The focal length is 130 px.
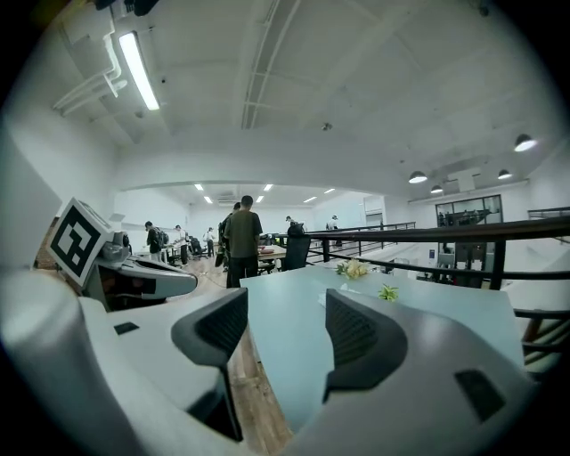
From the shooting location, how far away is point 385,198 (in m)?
4.382

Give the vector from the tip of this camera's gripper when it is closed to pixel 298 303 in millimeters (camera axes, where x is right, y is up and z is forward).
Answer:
(63, -290, 430)

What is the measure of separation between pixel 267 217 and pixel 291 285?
16.018ft

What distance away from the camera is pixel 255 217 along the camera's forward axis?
174.7cm

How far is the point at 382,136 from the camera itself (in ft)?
9.278

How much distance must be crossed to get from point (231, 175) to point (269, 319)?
2762 millimetres

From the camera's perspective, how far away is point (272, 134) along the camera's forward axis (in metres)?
2.798

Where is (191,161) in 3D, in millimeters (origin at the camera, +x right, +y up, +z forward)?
(-1936, 1305, 2277)

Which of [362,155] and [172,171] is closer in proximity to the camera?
[172,171]

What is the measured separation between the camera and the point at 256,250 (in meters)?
1.799

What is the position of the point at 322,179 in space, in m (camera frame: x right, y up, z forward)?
(0.964, 1.198, 3.355)

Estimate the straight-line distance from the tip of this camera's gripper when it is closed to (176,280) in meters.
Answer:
0.136

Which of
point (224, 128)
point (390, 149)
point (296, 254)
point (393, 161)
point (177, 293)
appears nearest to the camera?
point (177, 293)

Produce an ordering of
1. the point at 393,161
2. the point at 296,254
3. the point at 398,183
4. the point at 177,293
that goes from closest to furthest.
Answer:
1. the point at 177,293
2. the point at 296,254
3. the point at 393,161
4. the point at 398,183

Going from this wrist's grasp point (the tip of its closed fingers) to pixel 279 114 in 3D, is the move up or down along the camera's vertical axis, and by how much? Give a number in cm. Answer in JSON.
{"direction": "up", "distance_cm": 248.1}

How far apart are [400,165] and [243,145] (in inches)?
204.06

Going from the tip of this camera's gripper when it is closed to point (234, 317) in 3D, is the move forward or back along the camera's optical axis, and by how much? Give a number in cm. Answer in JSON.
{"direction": "back", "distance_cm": 3.4}

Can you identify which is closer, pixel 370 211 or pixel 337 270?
pixel 337 270

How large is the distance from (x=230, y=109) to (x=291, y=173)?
6.275 feet

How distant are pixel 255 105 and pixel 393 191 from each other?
5.311 meters

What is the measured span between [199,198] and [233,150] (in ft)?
12.488

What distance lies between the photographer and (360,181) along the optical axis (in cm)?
373.7

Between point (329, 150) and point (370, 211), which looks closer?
point (329, 150)

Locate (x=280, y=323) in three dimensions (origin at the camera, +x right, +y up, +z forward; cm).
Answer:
(-2.1, -34.0, 40.1)

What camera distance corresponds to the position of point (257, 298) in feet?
1.969

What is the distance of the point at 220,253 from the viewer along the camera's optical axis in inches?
89.41

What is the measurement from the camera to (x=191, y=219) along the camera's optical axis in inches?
203.52
